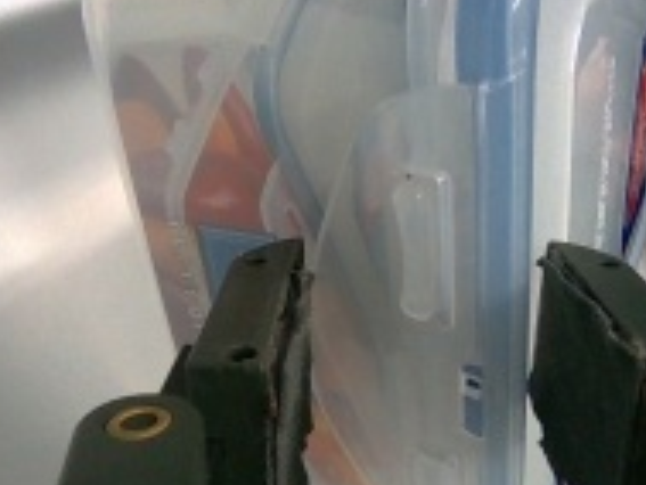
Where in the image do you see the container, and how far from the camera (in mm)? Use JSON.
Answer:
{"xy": [316, 76], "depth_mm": 107}

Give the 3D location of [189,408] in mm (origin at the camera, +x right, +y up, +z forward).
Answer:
(-13, -17, 75)

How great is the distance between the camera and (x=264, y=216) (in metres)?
0.129

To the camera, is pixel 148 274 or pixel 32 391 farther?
pixel 148 274

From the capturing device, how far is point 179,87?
0.130 meters

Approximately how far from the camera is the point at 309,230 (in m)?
0.123

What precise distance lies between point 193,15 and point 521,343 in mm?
72

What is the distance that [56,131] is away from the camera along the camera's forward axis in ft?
0.566

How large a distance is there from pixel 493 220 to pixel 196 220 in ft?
0.219

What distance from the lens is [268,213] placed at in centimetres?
12.8

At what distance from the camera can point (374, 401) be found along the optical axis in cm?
12.9

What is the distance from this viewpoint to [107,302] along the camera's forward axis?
161 mm

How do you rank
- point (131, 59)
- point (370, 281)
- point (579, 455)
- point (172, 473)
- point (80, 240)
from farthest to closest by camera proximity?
point (80, 240) > point (131, 59) > point (370, 281) > point (579, 455) > point (172, 473)

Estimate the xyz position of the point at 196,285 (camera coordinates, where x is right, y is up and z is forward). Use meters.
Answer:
(-0.025, -0.009, 0.151)

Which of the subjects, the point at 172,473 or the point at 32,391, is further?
the point at 32,391

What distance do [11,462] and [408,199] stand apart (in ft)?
0.291

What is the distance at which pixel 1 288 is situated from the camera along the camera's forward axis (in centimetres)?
14.8

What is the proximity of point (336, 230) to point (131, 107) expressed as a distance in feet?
0.169
